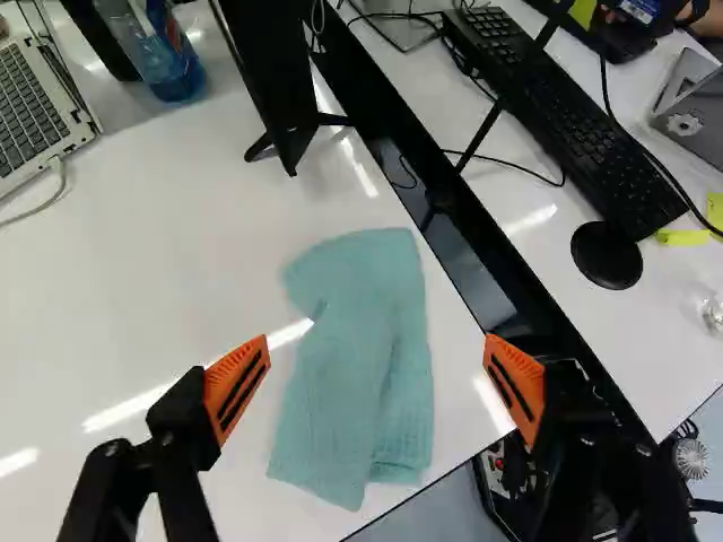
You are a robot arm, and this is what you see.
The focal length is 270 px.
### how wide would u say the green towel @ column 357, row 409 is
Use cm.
13.8 cm

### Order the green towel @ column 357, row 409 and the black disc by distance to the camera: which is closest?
the green towel

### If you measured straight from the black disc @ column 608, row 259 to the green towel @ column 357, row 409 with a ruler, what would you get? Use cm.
34.1 cm

